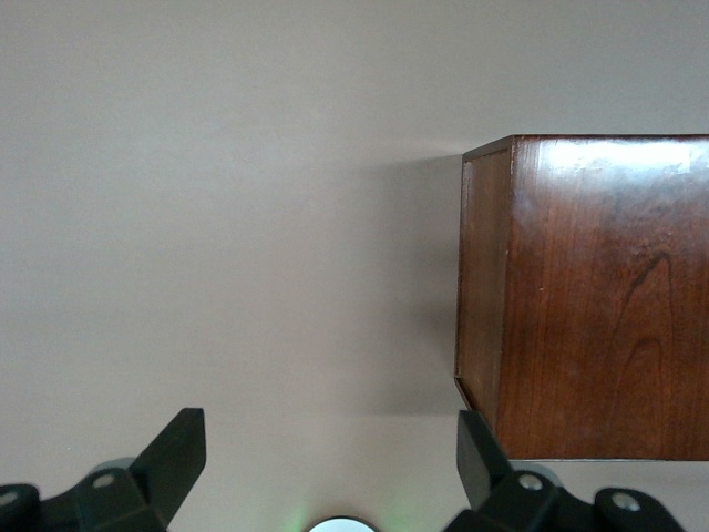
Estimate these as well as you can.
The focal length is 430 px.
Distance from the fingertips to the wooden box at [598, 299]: 37 cm.
